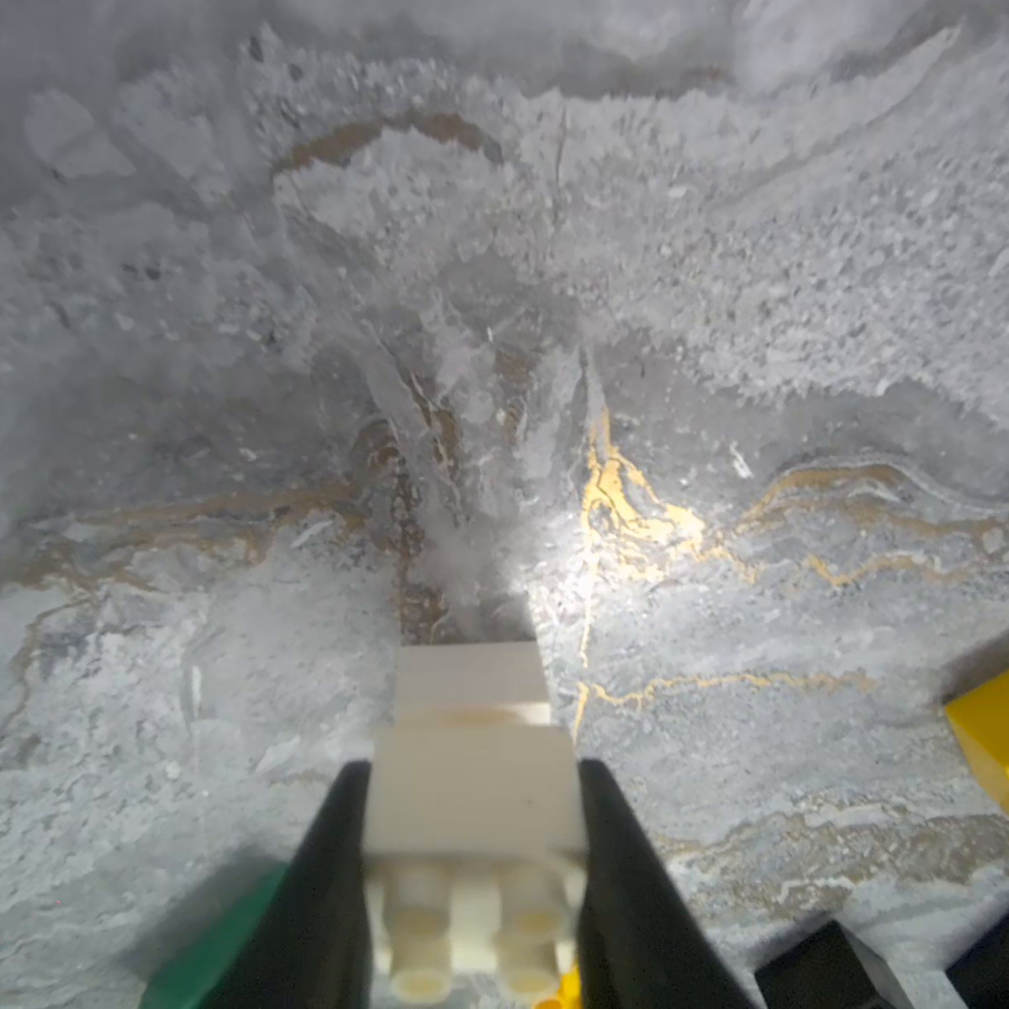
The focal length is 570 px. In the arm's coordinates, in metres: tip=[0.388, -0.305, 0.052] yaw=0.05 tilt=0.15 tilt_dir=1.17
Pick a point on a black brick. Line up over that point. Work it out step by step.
Black brick: at (826, 966)
Going straight down, the gripper lands at: (481, 805)
Error right in the image ~ 0.102 m
Error up in the image ~ -0.100 m
Image right, in the arm's axes = (cos(yaw), sin(yaw)) = (cos(0.05), sin(0.05)) = (0.999, 0.050)
Image up, in the arm's axes = (-sin(yaw), cos(yaw)) = (-0.050, 0.999)
Move = error right * image right + error up * image up = 0.102 * (0.999, 0.050) + (-0.100) * (-0.050, 0.999) = (0.107, -0.095) m
Target = tip + move = (0.388, -0.305) + (0.107, -0.095) = (0.495, -0.400) m
Length of the move = sqrt(0.107**2 + (-0.095)**2) = 0.143 m
Lined up to begin with (within 0.02 m)? 0.143 >= 0.02, so no
